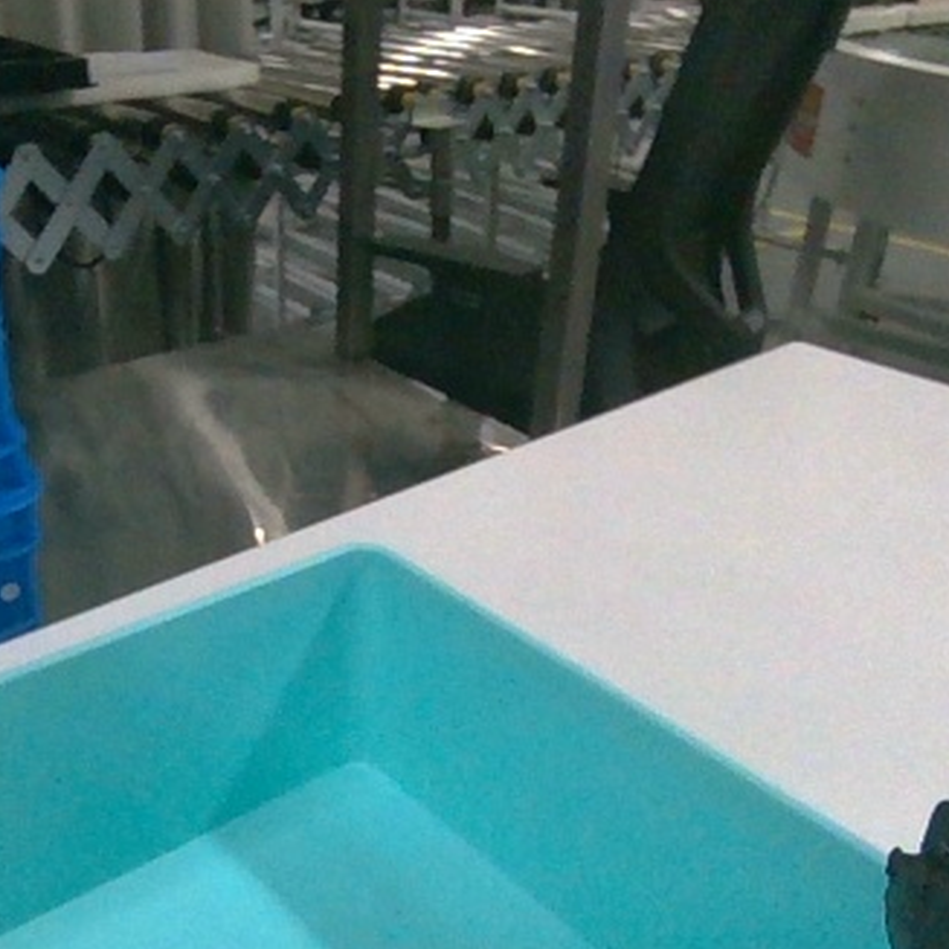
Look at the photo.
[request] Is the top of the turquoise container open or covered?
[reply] Open
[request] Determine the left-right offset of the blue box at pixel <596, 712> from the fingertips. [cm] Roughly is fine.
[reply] My estimate is 8 centimetres to the right.
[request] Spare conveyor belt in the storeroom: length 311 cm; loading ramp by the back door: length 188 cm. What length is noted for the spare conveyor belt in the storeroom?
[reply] 311 cm
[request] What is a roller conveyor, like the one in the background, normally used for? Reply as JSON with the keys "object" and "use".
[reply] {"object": "roller conveyor", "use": "moving boxes and other goods along a line"}
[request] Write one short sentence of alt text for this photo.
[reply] A turquoise bin sits on a white tabletop in an industrial space with a roller conveyor behind it.
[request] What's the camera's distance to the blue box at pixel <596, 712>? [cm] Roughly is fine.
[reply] Around 37 centimetres.
